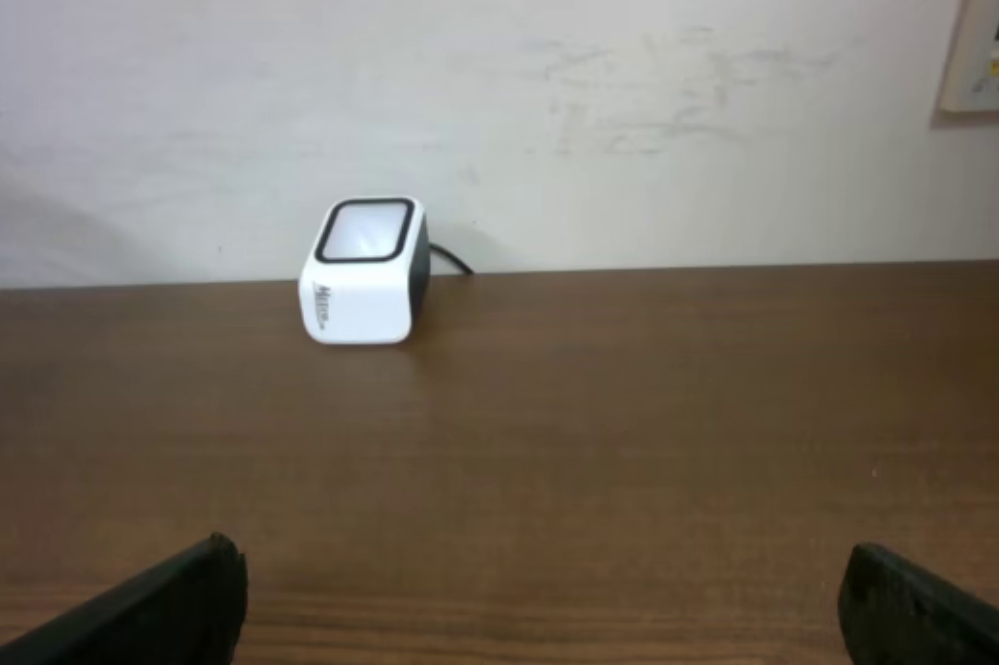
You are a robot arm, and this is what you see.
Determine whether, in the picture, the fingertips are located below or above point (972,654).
above
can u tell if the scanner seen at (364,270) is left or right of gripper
left
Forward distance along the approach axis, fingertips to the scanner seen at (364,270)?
about 39.9 centimeters
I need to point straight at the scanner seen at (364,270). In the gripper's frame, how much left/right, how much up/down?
14.2 centimeters to the left; 8.0 centimeters down
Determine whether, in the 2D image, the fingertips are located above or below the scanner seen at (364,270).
below
